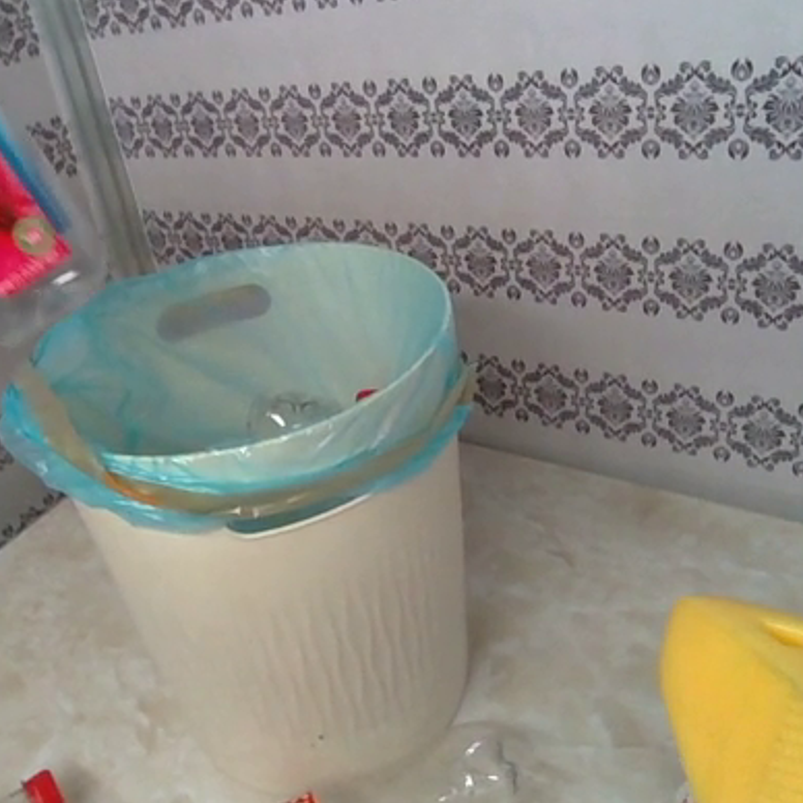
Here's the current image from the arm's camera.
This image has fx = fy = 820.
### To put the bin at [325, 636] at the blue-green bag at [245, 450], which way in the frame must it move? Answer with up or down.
Up

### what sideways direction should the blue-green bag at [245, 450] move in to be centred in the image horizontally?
Right

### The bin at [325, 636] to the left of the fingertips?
No

